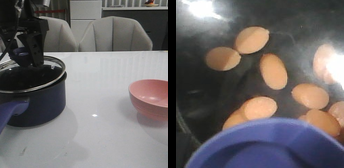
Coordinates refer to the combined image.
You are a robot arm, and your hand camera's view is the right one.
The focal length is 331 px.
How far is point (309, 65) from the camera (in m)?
0.232
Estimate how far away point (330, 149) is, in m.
0.091
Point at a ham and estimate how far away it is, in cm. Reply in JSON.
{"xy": [273, 70], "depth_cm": 23.3}
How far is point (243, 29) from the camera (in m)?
0.222
